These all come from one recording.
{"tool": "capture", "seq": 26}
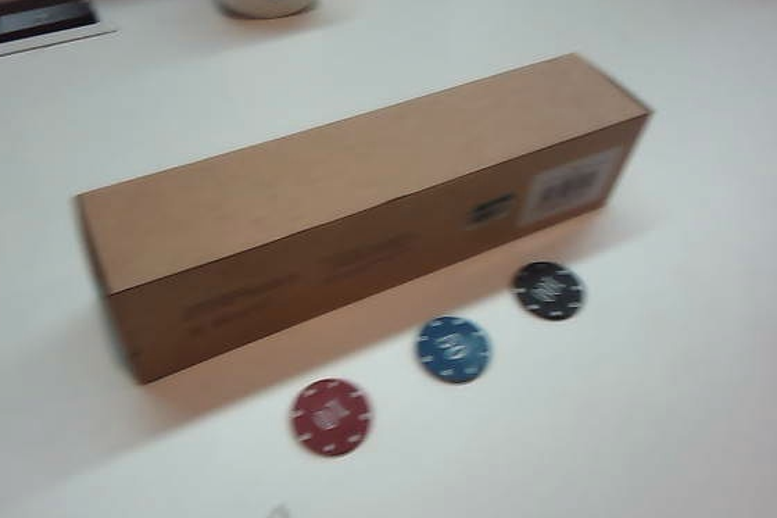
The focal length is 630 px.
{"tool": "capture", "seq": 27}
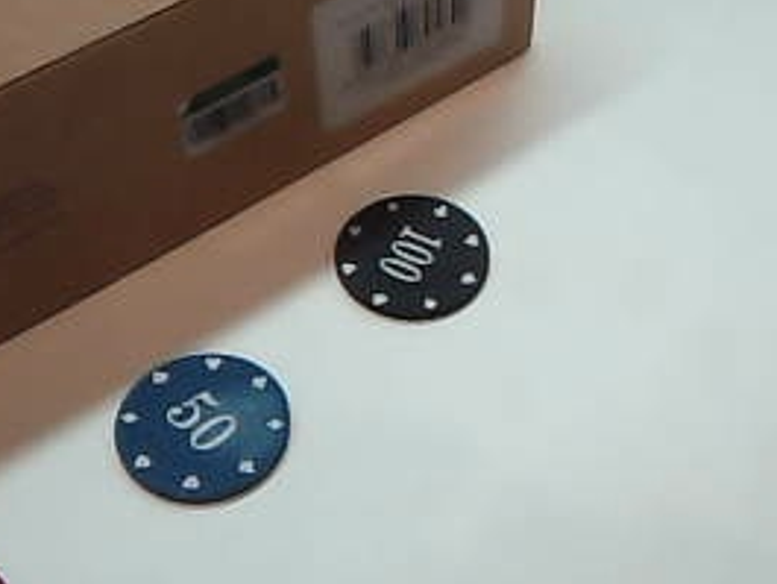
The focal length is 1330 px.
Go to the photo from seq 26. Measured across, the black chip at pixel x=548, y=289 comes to 40 mm.
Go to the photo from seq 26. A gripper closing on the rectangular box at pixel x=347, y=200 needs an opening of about 91 mm.
